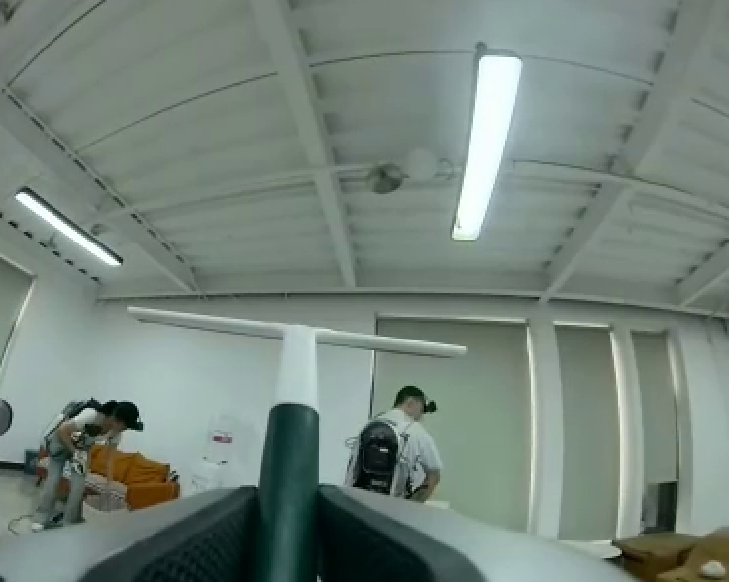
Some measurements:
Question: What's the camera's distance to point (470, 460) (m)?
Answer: about 2.37 m

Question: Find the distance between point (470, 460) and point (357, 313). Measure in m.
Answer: about 1.74 m

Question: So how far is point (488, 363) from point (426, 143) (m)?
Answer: about 2.01 m

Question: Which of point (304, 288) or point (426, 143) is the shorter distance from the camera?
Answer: point (426, 143)

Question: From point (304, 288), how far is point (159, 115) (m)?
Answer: about 1.97 m

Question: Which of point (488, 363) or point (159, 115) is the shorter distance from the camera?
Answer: point (159, 115)

